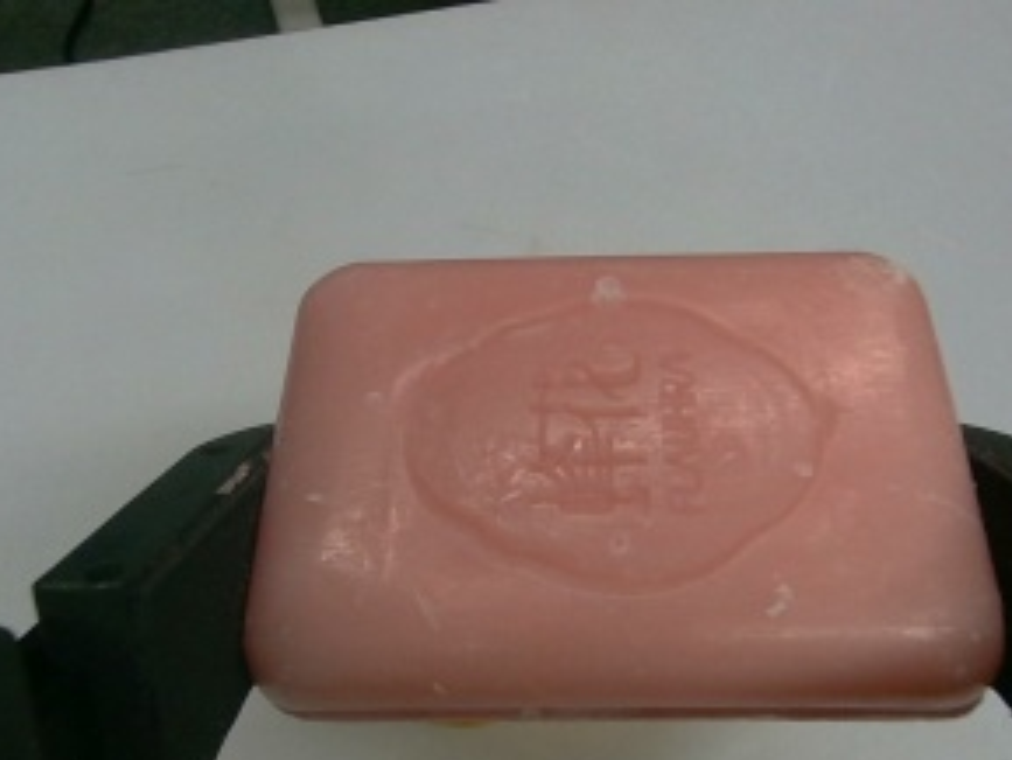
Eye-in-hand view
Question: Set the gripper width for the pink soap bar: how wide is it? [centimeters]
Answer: 4.7 centimetres

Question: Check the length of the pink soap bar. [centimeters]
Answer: 7.1 centimetres

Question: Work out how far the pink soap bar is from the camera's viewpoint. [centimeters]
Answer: 7.4 centimetres

